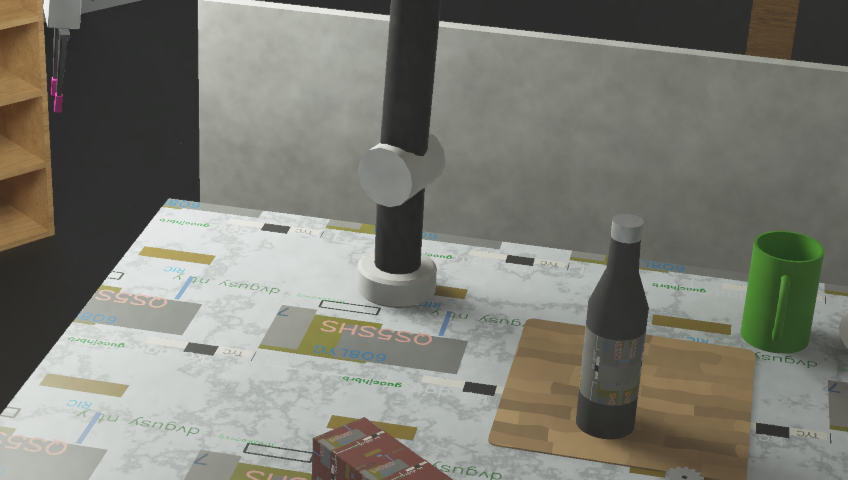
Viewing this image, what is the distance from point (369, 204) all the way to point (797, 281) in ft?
2.19

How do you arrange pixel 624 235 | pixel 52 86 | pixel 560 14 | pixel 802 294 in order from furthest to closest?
pixel 560 14 → pixel 52 86 → pixel 802 294 → pixel 624 235

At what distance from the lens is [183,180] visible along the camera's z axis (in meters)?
3.74

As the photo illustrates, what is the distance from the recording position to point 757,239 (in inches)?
75.07

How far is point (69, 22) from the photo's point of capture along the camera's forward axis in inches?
81.87

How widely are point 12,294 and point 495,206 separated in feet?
4.27

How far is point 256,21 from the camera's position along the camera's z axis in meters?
2.24

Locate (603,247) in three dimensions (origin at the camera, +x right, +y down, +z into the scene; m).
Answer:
(0.239, 0.010, 2.288)

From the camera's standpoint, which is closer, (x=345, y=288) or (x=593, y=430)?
(x=593, y=430)

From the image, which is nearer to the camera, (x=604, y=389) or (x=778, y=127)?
(x=604, y=389)

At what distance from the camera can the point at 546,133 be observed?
7.324ft

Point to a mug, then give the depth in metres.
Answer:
[782, 291], 1.849 metres

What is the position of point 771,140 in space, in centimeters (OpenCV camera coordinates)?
(44.0, -12.6, 217.8)

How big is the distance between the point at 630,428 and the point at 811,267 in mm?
295

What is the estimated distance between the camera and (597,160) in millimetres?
2235

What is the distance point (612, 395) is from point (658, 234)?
1.928ft

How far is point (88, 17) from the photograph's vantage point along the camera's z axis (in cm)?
463.3

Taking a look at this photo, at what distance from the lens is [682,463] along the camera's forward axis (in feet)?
5.59
